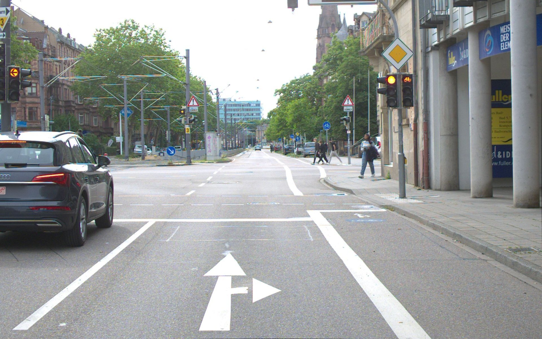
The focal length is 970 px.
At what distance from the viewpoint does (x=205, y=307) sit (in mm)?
8956

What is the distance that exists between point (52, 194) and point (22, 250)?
99cm

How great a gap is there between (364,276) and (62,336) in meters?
4.23

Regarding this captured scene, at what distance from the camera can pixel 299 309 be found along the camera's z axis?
8.79 metres

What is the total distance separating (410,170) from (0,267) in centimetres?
2053

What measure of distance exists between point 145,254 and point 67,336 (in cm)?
535

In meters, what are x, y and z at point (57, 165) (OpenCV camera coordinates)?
(-2.91, -0.01, 13.25)

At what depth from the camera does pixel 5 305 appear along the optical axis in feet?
29.8

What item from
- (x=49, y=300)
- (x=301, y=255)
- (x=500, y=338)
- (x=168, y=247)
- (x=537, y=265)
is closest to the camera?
(x=500, y=338)

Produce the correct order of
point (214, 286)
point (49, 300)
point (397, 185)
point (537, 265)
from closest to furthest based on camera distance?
1. point (49, 300)
2. point (214, 286)
3. point (537, 265)
4. point (397, 185)

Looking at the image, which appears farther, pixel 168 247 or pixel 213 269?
pixel 168 247

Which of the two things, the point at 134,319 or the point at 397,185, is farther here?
the point at 397,185

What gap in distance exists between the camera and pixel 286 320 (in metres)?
8.30

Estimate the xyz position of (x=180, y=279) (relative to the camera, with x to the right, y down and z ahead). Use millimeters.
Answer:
(-975, 1241, 10641)

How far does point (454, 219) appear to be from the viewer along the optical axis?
16.8 meters

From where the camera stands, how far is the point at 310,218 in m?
18.1

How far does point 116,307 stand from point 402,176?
80.3 ft

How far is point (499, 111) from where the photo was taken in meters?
22.3

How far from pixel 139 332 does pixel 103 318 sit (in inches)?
28.1

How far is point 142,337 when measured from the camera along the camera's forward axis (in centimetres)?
755

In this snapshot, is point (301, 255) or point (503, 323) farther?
point (301, 255)

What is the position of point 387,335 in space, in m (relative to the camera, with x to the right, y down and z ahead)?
(0.93, 1.33, 7.64)

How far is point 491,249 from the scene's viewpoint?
498 inches
